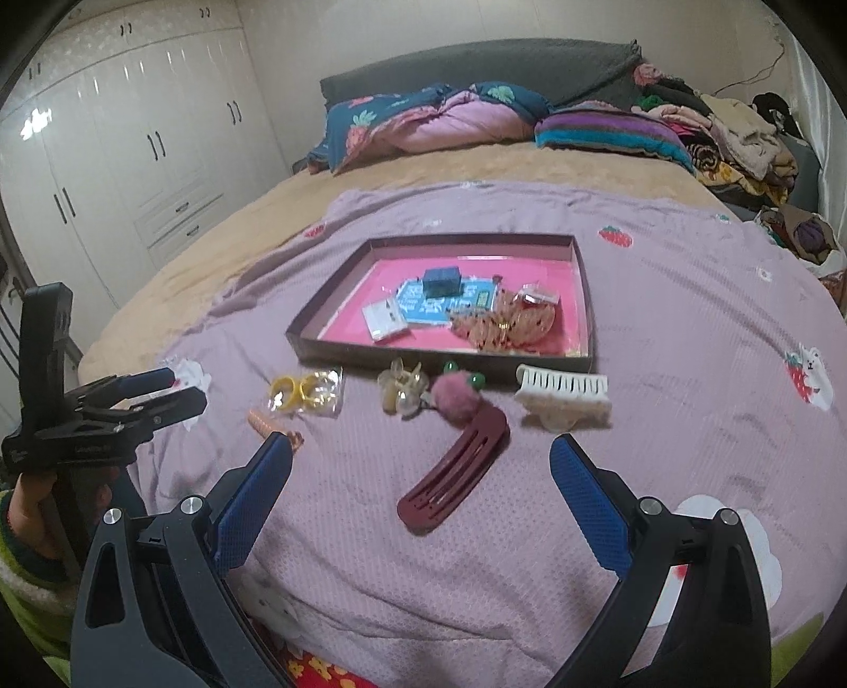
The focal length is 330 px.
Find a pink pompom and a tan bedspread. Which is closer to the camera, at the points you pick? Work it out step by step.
Pink pompom: at (457, 400), depth: about 24.2 cm
Tan bedspread: at (186, 285), depth: about 70.8 cm
Depths: 24.2 < 70.8
Closer: pink pompom
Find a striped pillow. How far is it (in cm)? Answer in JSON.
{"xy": [592, 125], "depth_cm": 84.1}
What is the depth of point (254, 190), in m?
2.241
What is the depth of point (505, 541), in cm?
17.7
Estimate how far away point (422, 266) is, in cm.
45.0
